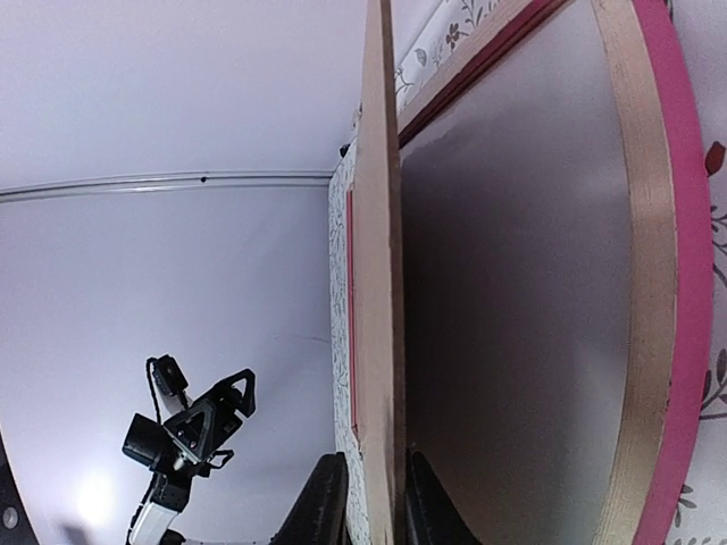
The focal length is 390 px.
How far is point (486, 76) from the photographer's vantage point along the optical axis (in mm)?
160

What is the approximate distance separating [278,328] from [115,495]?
2.118ft

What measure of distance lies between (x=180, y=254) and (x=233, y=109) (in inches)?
17.12

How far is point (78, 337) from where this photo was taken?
0.728 metres

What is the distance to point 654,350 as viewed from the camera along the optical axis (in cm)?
7.4

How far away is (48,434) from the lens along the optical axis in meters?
0.695

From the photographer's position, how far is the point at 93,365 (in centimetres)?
73.6

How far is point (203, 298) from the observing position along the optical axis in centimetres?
80.0

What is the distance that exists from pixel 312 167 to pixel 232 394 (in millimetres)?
488

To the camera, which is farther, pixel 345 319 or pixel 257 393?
pixel 257 393

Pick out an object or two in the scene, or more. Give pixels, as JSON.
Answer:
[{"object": "board", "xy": [381, 285]}]

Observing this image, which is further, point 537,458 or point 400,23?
point 400,23

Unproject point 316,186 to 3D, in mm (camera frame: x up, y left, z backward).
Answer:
(189, 111, -856)

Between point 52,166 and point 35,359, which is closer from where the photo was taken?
point 52,166

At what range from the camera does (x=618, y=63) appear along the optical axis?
0.077 meters

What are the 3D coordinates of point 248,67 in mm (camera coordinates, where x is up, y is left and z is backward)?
(216, 125, -361)

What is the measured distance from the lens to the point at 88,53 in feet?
0.896

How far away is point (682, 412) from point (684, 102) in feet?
0.248
